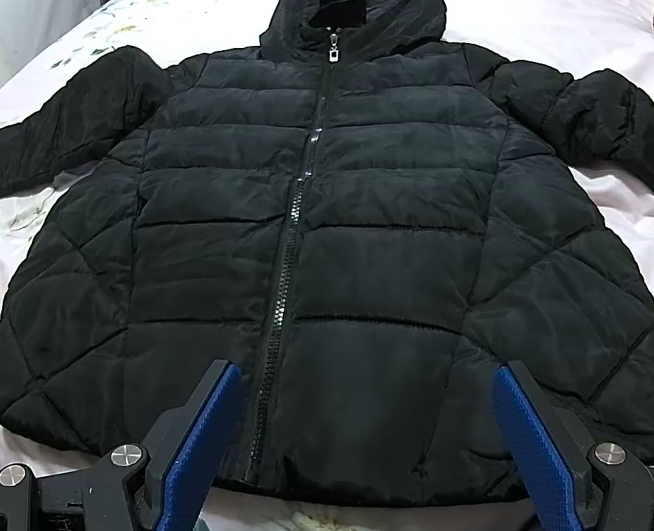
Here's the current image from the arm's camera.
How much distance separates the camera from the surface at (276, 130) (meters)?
0.376 meters
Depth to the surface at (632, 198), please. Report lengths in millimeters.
327 millimeters
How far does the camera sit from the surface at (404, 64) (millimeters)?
445 millimeters
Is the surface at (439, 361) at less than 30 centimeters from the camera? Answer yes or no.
yes
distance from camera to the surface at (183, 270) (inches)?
11.5 inches
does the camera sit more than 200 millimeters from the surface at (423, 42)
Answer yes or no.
yes
